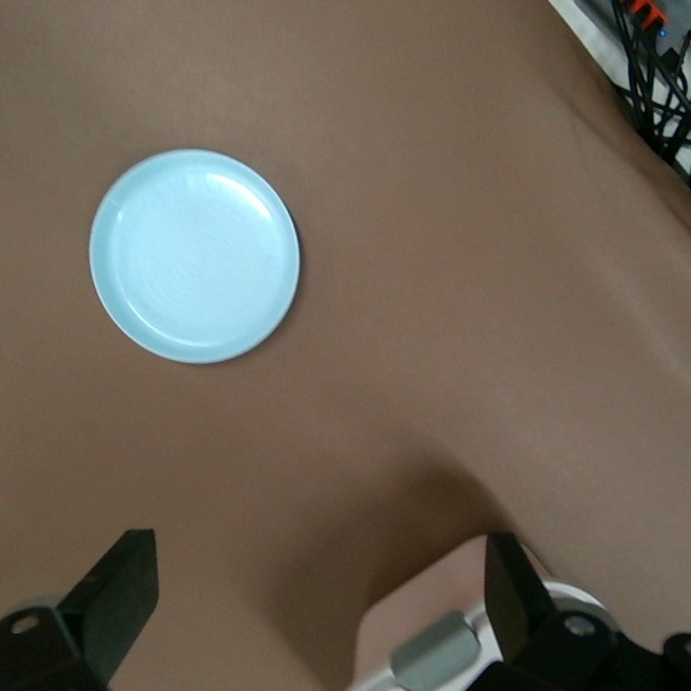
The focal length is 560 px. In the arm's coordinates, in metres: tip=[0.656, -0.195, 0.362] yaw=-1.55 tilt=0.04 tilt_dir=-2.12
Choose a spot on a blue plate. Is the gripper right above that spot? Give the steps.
Blue plate: at (193, 244)
Going straight down, the gripper lands at: (331, 375)
Gap right in the picture ~ -0.121 m
Gap up in the picture ~ 0.125 m
Picture right, in the arm's axes = (cos(yaw), sin(yaw)) = (cos(-1.55), sin(-1.55)) = (0.021, -1.000)
Picture up, in the arm's axes = (-sin(yaw), cos(yaw)) = (1.000, 0.021)
Move = gap right * picture right + gap up * picture up = -0.121 * (0.021, -1.000) + 0.125 * (1.000, 0.021) = (0.122, 0.124) m
Target = tip + move = (0.656, -0.195) + (0.122, 0.124) = (0.778, -0.071) m
Length of the move = sqrt(0.122**2 + 0.124**2) = 0.174 m
Lined up (within 0.02 m)? 0.174 >= 0.02, so no
